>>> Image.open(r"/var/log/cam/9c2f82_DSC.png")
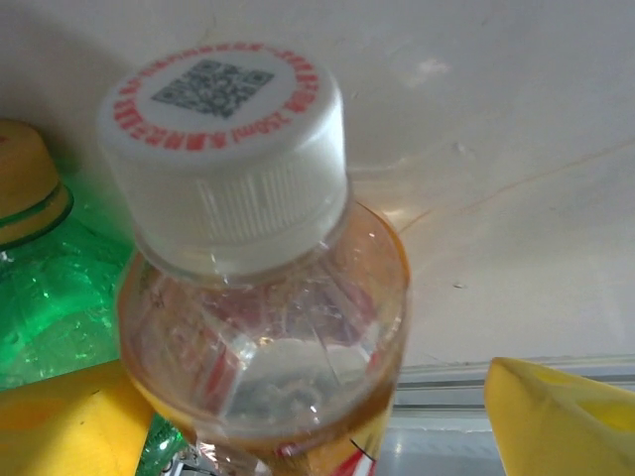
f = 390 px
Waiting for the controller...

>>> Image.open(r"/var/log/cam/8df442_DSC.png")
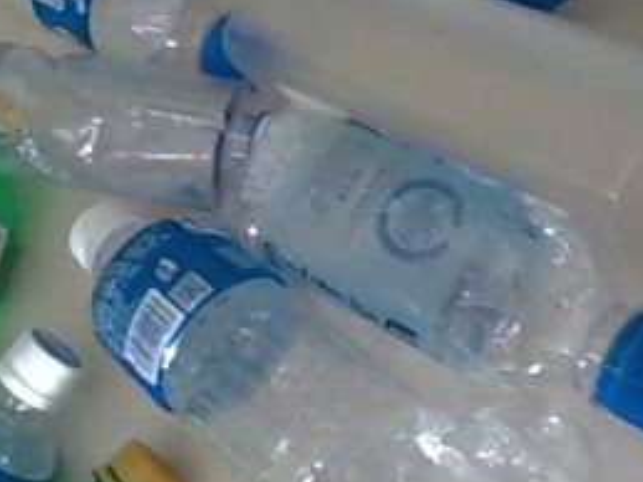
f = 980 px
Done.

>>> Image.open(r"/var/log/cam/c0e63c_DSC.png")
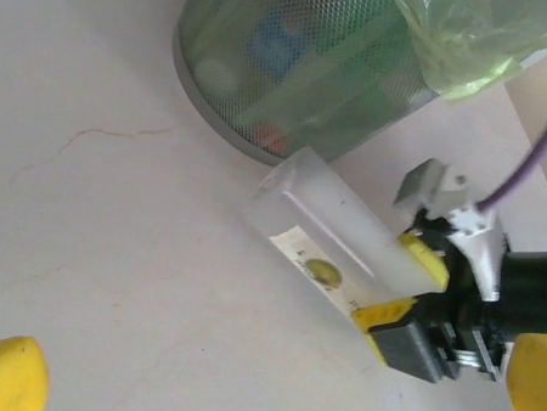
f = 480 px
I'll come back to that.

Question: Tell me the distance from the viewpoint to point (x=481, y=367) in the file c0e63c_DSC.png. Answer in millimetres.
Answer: 292 millimeters

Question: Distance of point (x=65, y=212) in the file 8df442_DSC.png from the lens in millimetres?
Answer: 455 millimeters

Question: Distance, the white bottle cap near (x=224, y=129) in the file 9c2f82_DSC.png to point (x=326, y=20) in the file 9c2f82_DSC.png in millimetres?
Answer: 36 millimeters

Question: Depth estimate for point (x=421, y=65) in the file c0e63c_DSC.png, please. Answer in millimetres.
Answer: 302 millimeters

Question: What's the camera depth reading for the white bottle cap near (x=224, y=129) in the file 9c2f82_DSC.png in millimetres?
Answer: 40 millimeters

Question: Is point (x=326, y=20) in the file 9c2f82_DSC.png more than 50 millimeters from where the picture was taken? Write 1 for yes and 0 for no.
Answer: 1

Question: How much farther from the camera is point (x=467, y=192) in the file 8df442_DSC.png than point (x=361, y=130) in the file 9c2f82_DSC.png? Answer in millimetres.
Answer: 226 millimeters

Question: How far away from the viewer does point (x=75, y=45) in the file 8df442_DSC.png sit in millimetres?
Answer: 479 millimeters

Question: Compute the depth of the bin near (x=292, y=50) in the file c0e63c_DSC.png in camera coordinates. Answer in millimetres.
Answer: 327 millimeters

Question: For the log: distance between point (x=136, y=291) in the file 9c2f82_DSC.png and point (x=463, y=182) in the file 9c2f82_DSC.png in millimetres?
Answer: 69 millimeters

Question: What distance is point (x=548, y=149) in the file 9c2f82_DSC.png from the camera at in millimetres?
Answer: 73 millimeters

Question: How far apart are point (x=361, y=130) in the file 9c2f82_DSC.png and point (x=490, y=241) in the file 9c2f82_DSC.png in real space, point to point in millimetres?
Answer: 44 millimeters

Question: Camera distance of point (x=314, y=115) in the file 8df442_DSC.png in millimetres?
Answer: 352 millimeters

